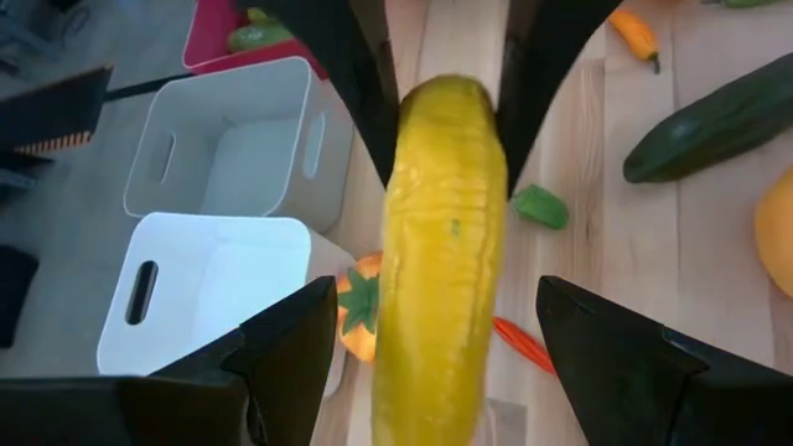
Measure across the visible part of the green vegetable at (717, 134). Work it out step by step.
Physical size: about 4.2 cm
Edge pixels: (700, 99), (729, 158)
Size in the image = sqrt((729 - 700)^2 + (158 - 99)^2) = 66 px
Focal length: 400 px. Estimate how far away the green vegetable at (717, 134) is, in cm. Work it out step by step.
Depth = focal length * physical size / size in the image = 400 * 4.2 / 66 = 25.5 cm
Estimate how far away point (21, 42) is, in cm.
287.6
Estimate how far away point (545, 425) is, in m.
0.259
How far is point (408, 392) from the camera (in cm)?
10.5
